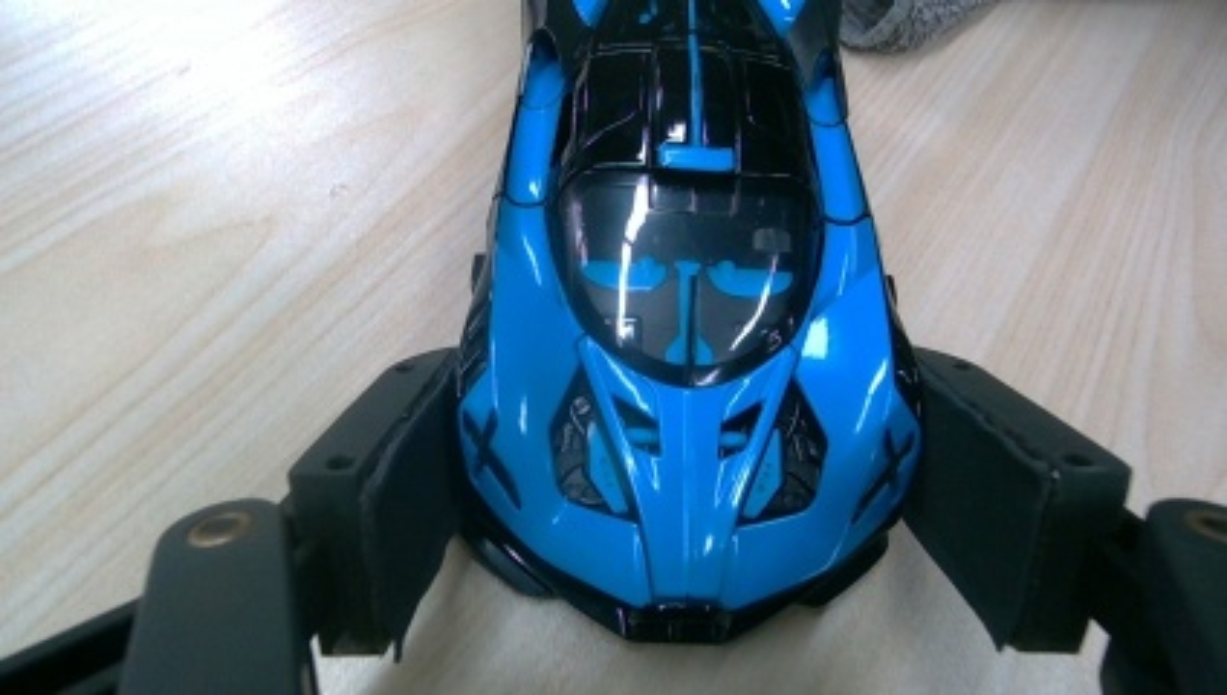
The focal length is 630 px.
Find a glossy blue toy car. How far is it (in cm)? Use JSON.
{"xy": [687, 418], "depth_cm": 7.7}
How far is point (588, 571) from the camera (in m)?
0.074
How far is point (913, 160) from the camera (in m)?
0.146
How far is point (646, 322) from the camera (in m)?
0.079
